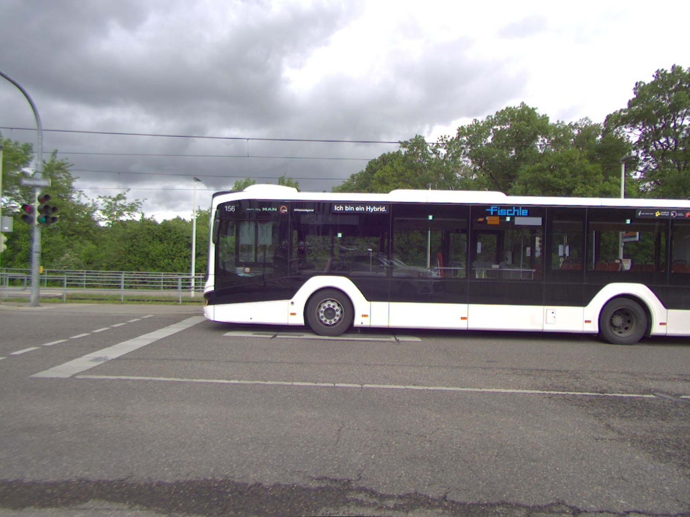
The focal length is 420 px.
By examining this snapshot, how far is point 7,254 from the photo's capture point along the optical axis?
28.5 m

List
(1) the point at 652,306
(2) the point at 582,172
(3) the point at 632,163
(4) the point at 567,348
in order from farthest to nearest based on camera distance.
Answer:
(3) the point at 632,163 > (2) the point at 582,172 > (1) the point at 652,306 > (4) the point at 567,348

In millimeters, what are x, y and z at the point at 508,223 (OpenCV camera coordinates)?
(4035, -836, 10550)

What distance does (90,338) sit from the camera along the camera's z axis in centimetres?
763

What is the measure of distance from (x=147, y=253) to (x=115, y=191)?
1087 centimetres

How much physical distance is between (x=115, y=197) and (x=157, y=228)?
10.7m

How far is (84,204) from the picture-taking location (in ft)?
110

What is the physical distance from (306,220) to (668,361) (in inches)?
265

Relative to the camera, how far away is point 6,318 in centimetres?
970

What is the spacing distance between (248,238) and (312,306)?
6.40ft

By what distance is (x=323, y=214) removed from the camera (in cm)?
874

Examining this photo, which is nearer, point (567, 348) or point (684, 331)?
point (567, 348)

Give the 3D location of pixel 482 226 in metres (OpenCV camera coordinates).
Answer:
(3.06, -0.69, 9.50)

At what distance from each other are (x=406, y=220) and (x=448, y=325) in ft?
9.94

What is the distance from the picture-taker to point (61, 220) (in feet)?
101

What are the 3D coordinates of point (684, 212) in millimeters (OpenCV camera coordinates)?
(6862, -897, 8627)

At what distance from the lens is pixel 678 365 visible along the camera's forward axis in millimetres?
6663

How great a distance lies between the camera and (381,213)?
872 cm

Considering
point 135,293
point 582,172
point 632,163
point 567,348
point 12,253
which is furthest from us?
point 632,163

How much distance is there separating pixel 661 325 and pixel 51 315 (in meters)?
13.8

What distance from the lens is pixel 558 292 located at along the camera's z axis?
8676 millimetres

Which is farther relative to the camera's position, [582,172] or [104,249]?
[582,172]
